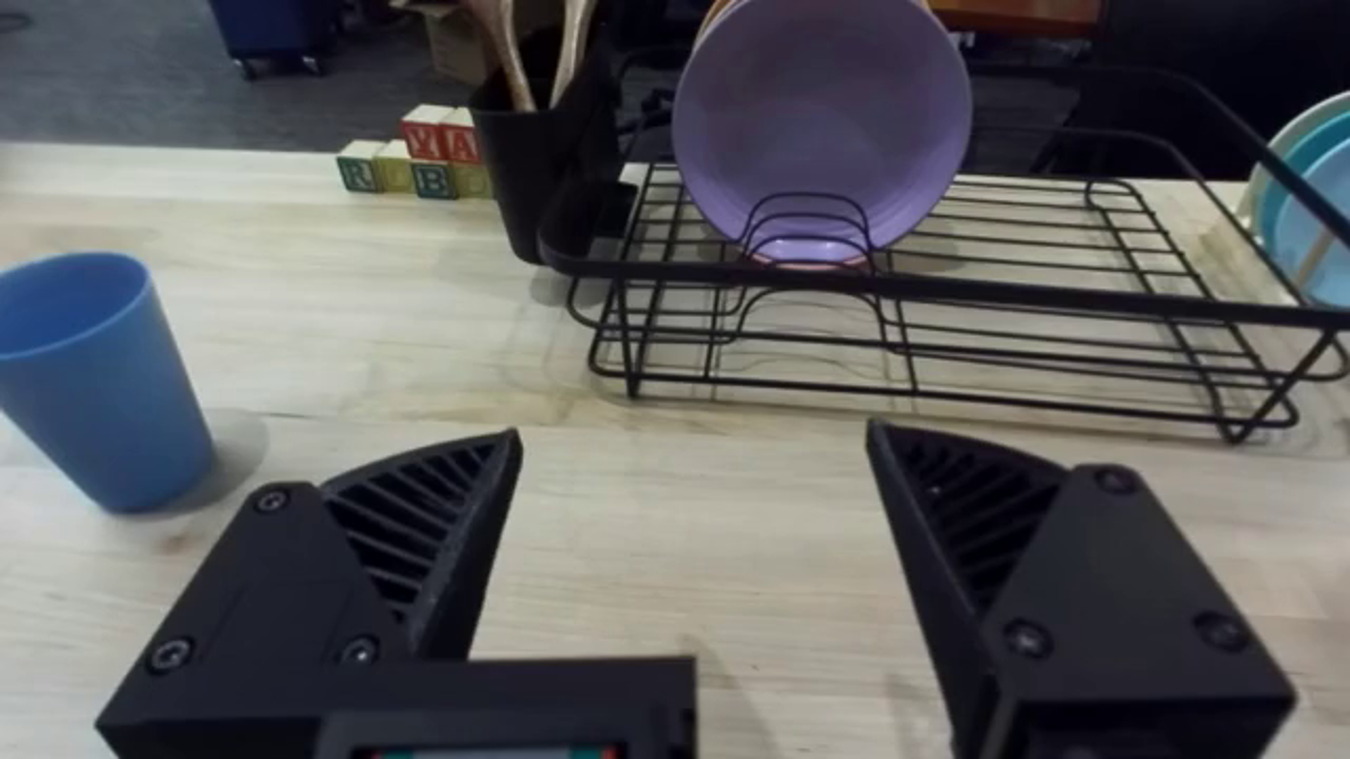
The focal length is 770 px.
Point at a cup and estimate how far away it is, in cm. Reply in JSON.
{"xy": [104, 380], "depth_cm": 31.1}
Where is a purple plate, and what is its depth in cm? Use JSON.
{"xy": [821, 123], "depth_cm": 47.9}
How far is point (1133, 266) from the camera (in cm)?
52.8
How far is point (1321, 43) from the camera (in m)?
1.174
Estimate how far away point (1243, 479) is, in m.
0.380
